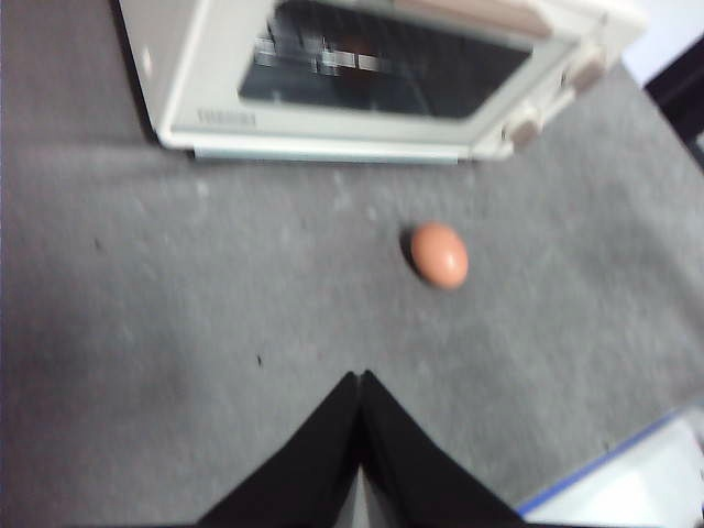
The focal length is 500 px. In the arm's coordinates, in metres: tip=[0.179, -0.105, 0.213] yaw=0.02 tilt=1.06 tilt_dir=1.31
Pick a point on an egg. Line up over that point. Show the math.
Egg: pixel (440, 255)
Spot straight below the gripper: (197, 522)
Offset right in the picture ≈ 0.155 m
Offset up in the picture ≈ 0.209 m
Picture right, in the arm's axes = (cos(yaw), sin(yaw)) = (cos(0.02), sin(0.02)) = (1.000, 0.020)
Picture up, in the arm's axes = (-sin(yaw), cos(yaw)) = (-0.020, 1.000)
Move = offset right × picture right + offset up × picture up = 0.155 × (1.000, 0.020) + 0.209 × (-0.020, 1.000) = (0.151, 0.212) m
New position = tip + move = (0.179, -0.105) + (0.151, 0.212) = (0.330, 0.107) m
Distance to move = √(0.151² + 0.212²) = 0.260 m
Already lined up (within 0.02 m)? 0.260 ≥ 0.02, so no
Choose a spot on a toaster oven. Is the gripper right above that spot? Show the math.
Toaster oven: pixel (330, 99)
Spot straight below the gripper: (197, 522)
Offset right in the picture ≈ 0.024 m
Offset up in the picture ≈ 0.262 m
Picture right, in the arm's axes = (cos(yaw), sin(yaw)) = (cos(0.02), sin(0.02)) = (1.000, 0.020)
Picture up, in the arm's axes = (-sin(yaw), cos(yaw)) = (-0.020, 1.000)
Move = offset right × picture right + offset up × picture up = 0.024 × (1.000, 0.020) + 0.262 × (-0.020, 1.000) = (0.019, 0.262) m
New position = tip + move = (0.179, -0.105) + (0.019, 0.262) = (0.198, 0.157) m
Distance to move = √(0.019² + 0.262²) = 0.263 m
Lined up (within 0.02 m)? 0.263 ≥ 0.02, so no
